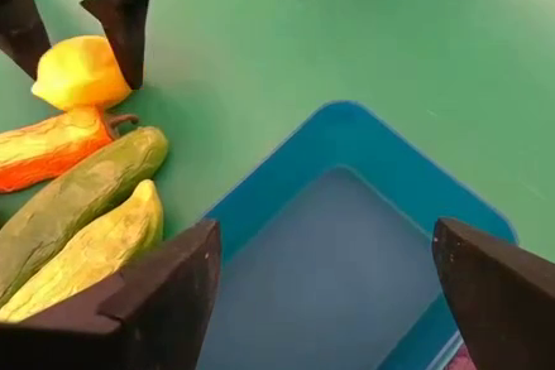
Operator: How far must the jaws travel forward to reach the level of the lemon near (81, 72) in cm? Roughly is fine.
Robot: approximately 20 cm
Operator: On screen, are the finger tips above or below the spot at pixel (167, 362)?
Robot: above
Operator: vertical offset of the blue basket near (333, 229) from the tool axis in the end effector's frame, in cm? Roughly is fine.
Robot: down: 8 cm
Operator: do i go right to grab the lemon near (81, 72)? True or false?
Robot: false
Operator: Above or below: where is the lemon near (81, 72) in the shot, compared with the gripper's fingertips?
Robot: above
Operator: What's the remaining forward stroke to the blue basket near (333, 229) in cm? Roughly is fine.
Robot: approximately 15 cm
